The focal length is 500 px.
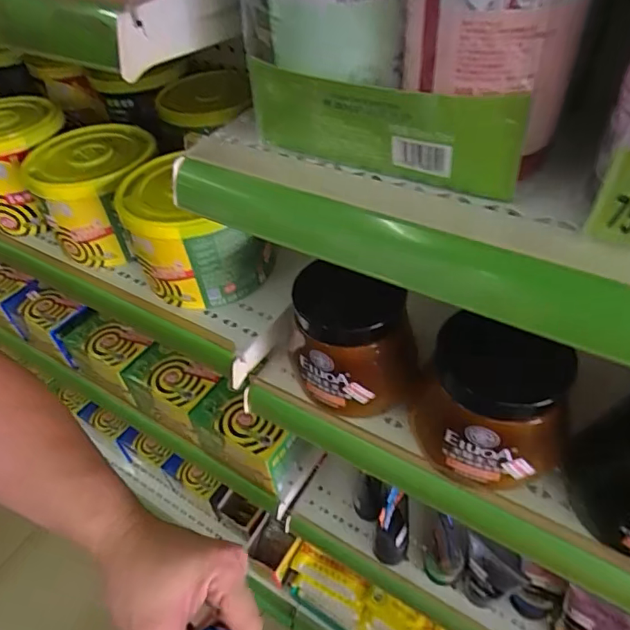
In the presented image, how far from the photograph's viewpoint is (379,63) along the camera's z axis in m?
0.252

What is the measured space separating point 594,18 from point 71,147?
0.506m

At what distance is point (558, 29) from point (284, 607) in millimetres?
1022

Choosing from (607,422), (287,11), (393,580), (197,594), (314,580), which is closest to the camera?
(287,11)

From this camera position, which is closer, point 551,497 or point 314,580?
point 551,497

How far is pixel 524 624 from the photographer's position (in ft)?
1.948

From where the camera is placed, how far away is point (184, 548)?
1.017 ft

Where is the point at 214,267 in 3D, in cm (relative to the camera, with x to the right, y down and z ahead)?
(-9.4, -4.5, 46.5)

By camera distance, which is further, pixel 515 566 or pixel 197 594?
pixel 515 566

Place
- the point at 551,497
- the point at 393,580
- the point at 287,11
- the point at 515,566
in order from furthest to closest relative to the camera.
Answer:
1. the point at 393,580
2. the point at 515,566
3. the point at 551,497
4. the point at 287,11

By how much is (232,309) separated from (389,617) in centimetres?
65.4

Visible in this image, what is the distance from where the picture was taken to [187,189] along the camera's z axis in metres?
0.304

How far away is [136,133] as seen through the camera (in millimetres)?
552

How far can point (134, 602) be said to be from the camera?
0.295m

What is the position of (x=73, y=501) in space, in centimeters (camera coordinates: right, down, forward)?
(-15.7, 12.1, 32.2)

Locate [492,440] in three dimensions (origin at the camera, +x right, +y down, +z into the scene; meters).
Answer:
(0.122, 0.086, 0.340)

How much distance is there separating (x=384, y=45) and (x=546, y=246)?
0.124m

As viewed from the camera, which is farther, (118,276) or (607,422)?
(118,276)

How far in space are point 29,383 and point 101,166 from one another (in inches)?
9.94

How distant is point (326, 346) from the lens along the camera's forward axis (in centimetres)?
38.4

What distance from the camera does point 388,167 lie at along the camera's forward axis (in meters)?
0.267

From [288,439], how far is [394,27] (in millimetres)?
505

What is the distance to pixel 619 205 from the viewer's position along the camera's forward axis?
0.203 m
